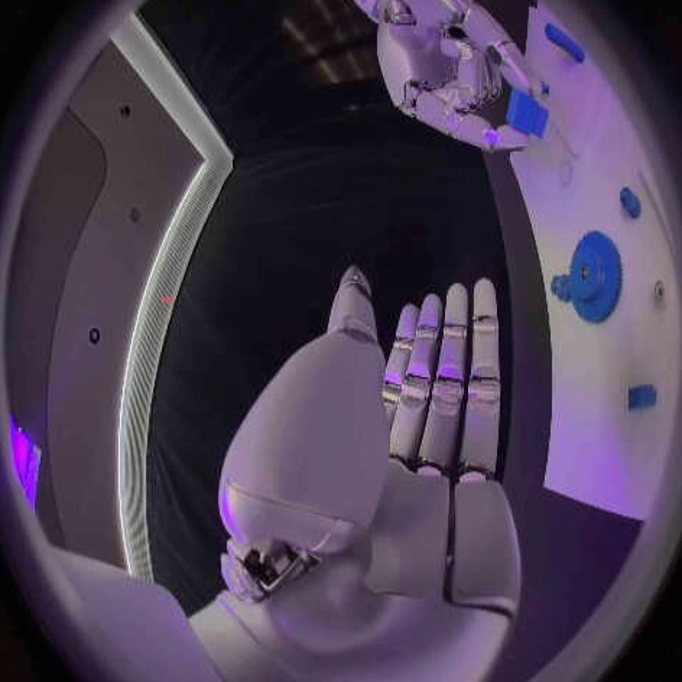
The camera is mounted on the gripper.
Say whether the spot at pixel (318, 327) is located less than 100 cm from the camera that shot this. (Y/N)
Y
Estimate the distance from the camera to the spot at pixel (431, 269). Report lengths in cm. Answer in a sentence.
The camera is 55.4 cm from the spot at pixel (431, 269).
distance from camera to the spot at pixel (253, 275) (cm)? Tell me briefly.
Estimated at 80.4 cm.
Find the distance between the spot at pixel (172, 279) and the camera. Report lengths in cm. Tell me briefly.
103.2 cm.
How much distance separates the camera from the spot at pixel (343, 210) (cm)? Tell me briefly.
Somewhere near 72.8 cm.
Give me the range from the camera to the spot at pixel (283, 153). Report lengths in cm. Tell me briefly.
Somewhere near 101.4 cm.
